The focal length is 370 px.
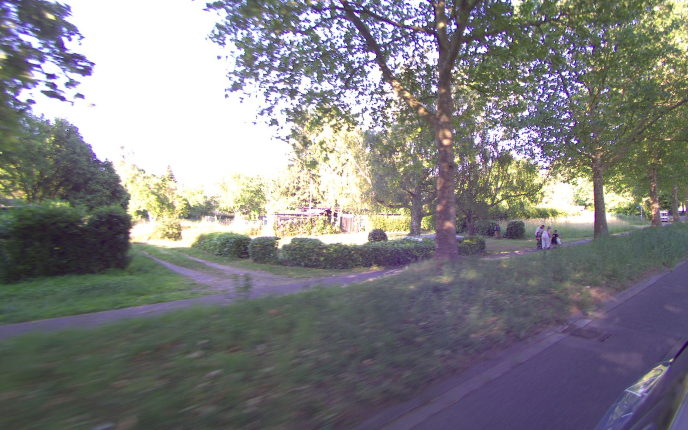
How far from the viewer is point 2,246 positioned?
11.8m

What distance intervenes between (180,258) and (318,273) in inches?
292

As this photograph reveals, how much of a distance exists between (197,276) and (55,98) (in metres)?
7.96

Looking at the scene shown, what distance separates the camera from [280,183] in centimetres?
5476

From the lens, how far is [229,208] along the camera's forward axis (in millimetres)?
43384

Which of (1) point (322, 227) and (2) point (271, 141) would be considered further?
(1) point (322, 227)

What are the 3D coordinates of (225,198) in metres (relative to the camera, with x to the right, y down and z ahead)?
(-13.38, -1.77, 41.27)

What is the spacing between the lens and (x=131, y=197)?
96.8 feet

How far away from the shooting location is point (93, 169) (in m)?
36.9

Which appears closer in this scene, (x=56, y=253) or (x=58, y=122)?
(x=56, y=253)

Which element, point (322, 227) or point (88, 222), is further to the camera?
point (322, 227)

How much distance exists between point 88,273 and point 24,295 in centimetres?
277

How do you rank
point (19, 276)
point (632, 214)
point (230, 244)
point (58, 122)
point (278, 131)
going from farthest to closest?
1. point (632, 214)
2. point (58, 122)
3. point (230, 244)
4. point (19, 276)
5. point (278, 131)

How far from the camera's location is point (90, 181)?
3648 cm

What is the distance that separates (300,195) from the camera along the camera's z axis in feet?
174

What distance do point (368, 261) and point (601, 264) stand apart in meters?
8.58

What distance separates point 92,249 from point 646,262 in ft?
56.1

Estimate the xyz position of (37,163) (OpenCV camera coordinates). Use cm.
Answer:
(-2682, -435, 3200)

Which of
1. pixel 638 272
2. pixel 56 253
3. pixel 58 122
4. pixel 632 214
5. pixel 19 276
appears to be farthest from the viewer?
pixel 632 214

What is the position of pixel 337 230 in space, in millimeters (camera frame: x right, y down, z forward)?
(-590, 1395, 33774)

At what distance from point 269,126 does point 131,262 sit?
28.8 feet

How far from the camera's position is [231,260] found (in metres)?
17.4

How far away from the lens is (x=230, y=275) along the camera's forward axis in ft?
44.9
